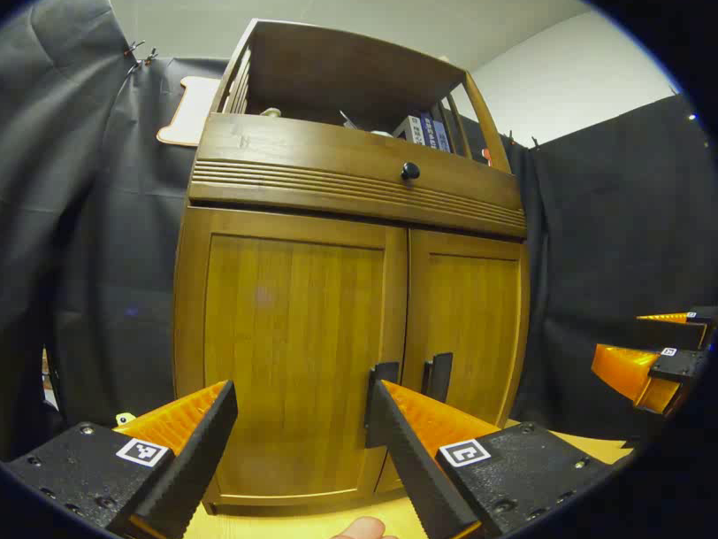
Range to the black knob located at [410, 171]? 21.1cm
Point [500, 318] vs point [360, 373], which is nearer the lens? Point [360, 373]
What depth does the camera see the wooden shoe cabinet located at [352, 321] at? 18.8cm
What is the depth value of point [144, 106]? 46.4cm
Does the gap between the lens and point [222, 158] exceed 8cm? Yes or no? Yes
